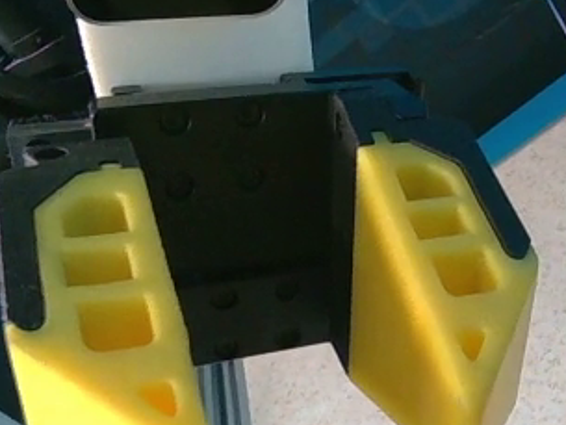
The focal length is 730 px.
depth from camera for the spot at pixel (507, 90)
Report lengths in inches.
approx. 30.5 inches
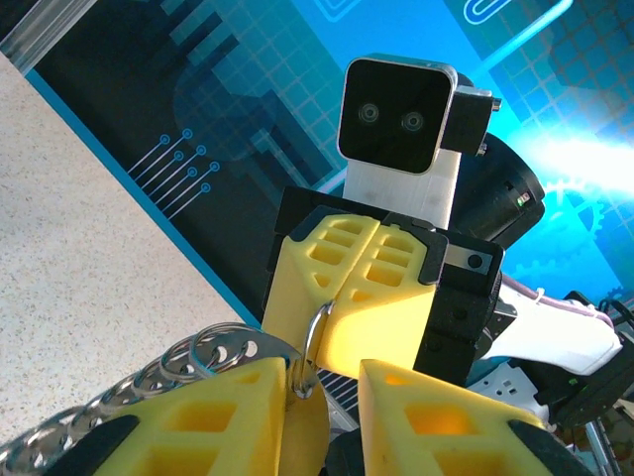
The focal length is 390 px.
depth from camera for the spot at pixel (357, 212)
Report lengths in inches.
approx. 6.6 inches
